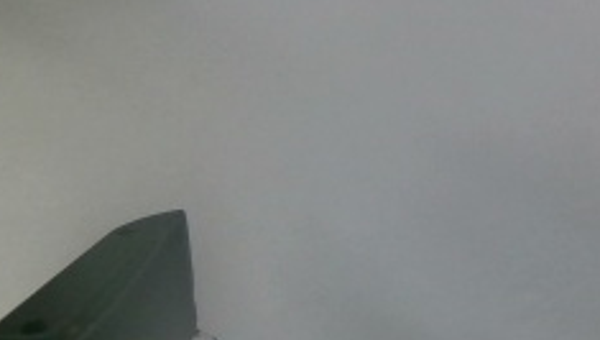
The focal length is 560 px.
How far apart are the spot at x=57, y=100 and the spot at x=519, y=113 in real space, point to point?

Around 18.5 cm, point to point.

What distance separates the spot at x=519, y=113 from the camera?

It's roughly 19.1 cm from the lens.

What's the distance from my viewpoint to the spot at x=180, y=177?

Around 20.2 cm.

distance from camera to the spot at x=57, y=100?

24.5 cm from the camera.

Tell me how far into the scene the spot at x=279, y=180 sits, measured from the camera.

Approximately 19.3 cm.

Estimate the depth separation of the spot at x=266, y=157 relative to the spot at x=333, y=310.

Around 4.5 cm, I think.

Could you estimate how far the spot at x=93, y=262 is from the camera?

Its depth is about 8.4 cm.

